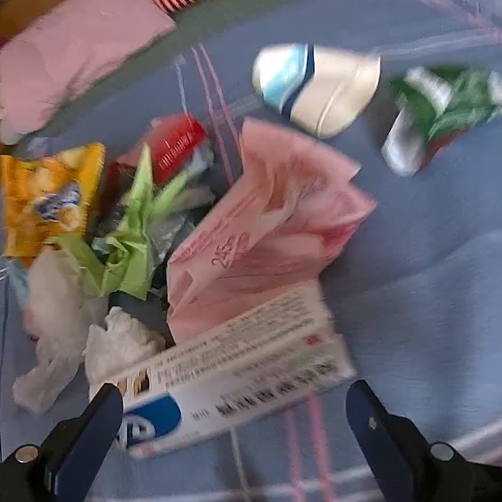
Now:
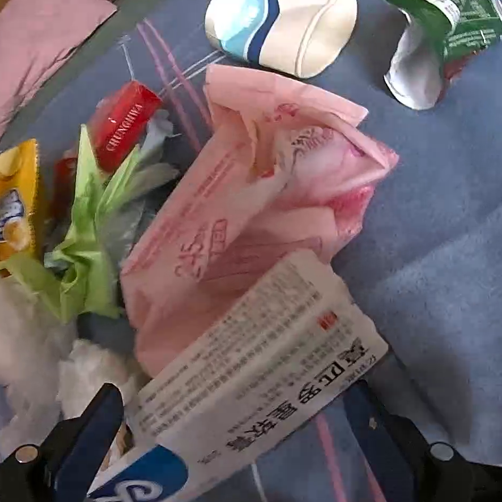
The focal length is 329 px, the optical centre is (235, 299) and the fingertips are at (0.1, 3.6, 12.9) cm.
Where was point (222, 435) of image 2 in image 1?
[216, 399]
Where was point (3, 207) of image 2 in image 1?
[63, 193]
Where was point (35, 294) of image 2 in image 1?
[81, 269]
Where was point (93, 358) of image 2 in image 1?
[123, 324]
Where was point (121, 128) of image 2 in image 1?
[172, 151]
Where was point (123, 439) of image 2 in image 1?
[140, 383]
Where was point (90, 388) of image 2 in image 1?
[115, 347]
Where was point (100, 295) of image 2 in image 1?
[136, 278]
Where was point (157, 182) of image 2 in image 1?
[198, 203]
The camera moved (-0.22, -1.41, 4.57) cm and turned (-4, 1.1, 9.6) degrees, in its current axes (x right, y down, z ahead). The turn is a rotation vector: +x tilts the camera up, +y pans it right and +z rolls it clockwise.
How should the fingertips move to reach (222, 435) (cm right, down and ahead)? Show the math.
Match in image 1: (216, 399)
Lens distortion: too large to triangulate
Depth ≈ 10.3 cm
Right of the camera ≈ -0.4 cm
Down from the camera ≈ 4.6 cm
Offset = (right, down, depth) − fingertips = (-0.4, 4.6, 10.3) − (0.1, 3.6, 12.9) = (-0.5, 1.0, -2.6) cm
Would closing now pinch that exact spot? maybe
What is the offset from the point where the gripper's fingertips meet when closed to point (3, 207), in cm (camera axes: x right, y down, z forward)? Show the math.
Match in image 1: (63, 193)
Lens distortion: too large to triangulate
Depth ≈ 16.4 cm
Right of the camera ≈ -14.7 cm
Down from the camera ≈ -5.8 cm
Offset = (right, down, depth) − fingertips = (-14.7, -5.8, 16.4) − (0.1, 3.6, 12.9) = (-14.8, -9.4, 3.5) cm
Would closing now pinch that exact spot? no
